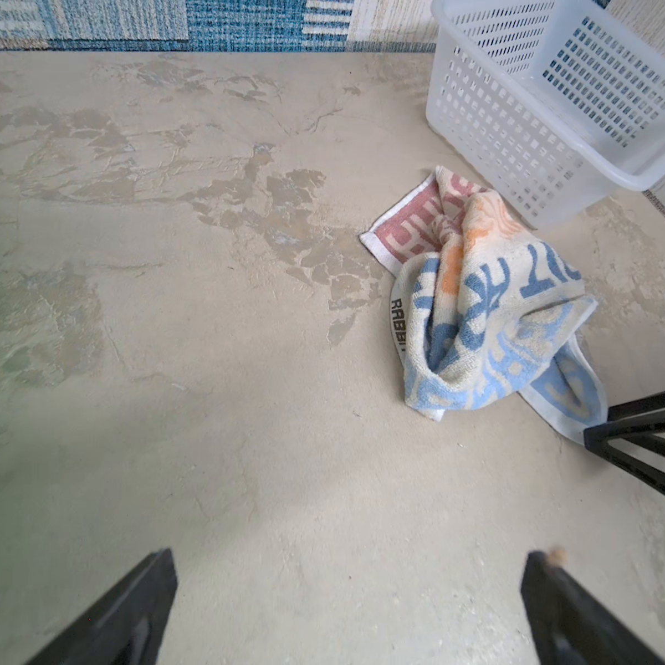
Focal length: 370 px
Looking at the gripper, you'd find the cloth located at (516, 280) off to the right in this shot.
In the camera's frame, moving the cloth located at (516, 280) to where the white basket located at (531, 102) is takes 1.0 inches right, 5.8 inches up and 1.1 inches forward.
